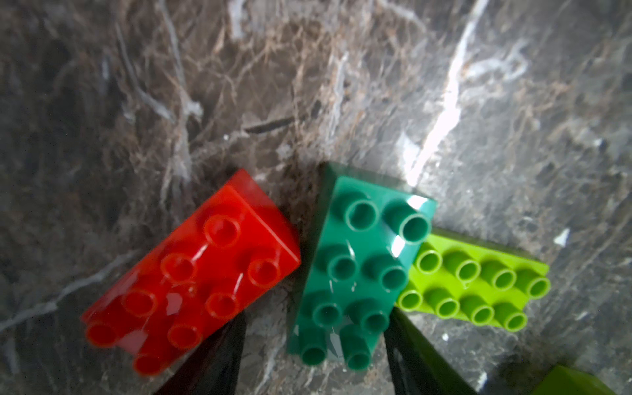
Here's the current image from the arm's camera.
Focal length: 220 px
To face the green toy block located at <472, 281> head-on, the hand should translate 64 millimetres to the right and 19 millimetres up.
